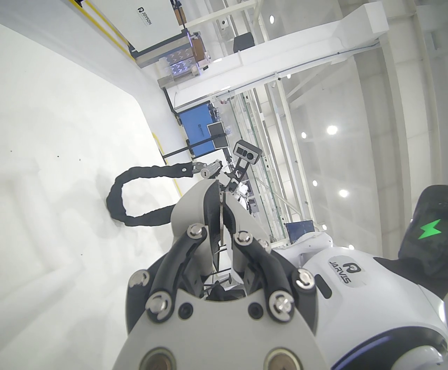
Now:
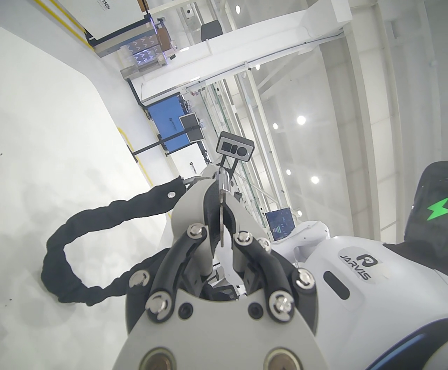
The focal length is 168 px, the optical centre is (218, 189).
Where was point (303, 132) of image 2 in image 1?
[333, 143]
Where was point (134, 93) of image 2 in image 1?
[168, 101]
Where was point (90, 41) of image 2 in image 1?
[133, 53]
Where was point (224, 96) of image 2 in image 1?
[252, 104]
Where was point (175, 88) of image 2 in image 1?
[206, 97]
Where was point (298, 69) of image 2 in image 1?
[330, 79]
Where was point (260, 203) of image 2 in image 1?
[282, 212]
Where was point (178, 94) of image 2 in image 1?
[208, 102]
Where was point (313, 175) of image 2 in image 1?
[341, 188]
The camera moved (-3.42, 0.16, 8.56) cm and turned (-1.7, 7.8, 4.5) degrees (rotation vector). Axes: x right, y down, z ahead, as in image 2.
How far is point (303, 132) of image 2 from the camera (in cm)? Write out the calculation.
In image 1: (333, 143)
Lens distortion: small
Corrected for the turn = (333, 143) rotated by (1.7, -7.8, -4.5) degrees = (299, 134)
Shift in x = 299 - 303 = -4 px, too small to triangulate
Depth ~ 439.5 cm
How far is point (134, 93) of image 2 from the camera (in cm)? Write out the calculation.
In image 1: (168, 101)
Lens distortion: small
Corrected for the turn = (168, 101) rotated by (1.7, -7.8, -4.5) degrees = (133, 95)
Shift in y = 95 - 93 = 2 px, too small to triangulate
Depth ~ 344.6 cm
